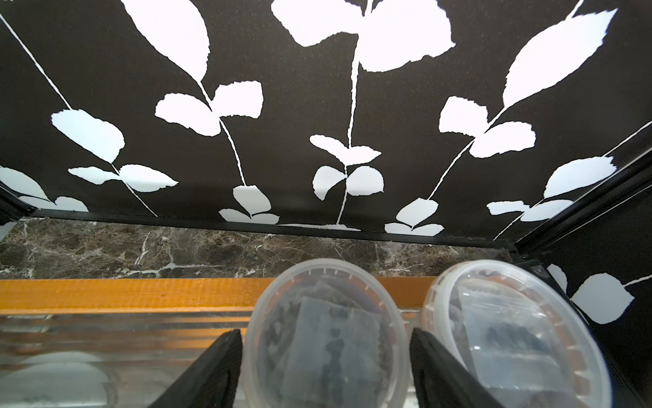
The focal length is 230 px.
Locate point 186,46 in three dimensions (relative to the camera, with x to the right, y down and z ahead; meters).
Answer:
(-0.161, -0.180, 0.270)

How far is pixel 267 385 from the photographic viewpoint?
8.5 centimetres

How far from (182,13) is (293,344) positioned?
0.322 m

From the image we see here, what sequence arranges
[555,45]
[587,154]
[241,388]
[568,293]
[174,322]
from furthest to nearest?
[568,293] > [587,154] > [555,45] > [174,322] > [241,388]

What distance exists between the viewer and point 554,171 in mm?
398

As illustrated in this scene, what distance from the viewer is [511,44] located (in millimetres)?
256

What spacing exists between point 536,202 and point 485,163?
0.185 metres

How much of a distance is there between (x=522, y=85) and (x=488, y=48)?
0.076 meters

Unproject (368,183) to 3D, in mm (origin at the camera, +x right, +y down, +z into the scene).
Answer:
(89, -46, 442)

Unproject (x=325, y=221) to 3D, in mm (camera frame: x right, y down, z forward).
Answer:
(7, 27, 545)

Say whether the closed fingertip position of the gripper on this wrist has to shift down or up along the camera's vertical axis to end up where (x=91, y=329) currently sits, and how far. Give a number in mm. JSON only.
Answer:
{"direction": "down", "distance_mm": 21}

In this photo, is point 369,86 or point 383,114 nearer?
point 369,86

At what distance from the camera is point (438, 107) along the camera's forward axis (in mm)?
317

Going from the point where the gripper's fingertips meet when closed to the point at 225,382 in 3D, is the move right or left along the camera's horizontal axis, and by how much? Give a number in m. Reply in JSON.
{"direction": "left", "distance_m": 0.036}

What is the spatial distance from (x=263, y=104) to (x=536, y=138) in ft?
1.359

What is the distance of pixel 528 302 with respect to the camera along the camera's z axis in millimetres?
107

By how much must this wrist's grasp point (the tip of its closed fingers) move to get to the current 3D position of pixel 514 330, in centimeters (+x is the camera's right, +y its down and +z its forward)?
(8.5, 0.0, 0.6)

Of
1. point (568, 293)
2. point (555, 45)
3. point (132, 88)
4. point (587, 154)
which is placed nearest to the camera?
point (555, 45)

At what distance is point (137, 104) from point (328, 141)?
0.283 meters

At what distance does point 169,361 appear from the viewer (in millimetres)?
140

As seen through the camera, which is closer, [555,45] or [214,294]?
[214,294]

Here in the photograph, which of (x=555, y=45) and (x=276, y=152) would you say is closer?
(x=555, y=45)

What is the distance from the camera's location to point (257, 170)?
0.425 m

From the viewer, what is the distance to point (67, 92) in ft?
1.043

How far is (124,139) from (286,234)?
1.076 feet

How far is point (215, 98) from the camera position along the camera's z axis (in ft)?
1.047

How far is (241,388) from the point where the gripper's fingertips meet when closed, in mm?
41
